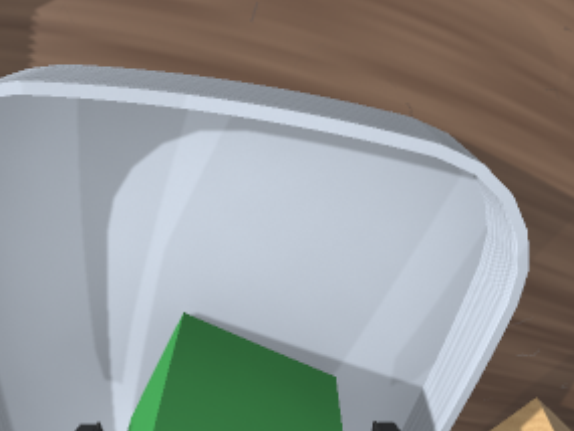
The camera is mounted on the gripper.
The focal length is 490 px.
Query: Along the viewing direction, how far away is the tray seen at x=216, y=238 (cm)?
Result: 11.1 centimetres
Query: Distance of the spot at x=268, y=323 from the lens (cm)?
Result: 12.1 centimetres
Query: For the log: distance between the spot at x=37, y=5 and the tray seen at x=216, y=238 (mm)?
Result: 67 millimetres
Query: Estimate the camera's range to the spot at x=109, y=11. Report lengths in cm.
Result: 9.3 centimetres
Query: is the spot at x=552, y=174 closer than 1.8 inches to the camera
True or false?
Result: false
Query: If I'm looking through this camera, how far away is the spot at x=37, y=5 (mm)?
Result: 91 millimetres
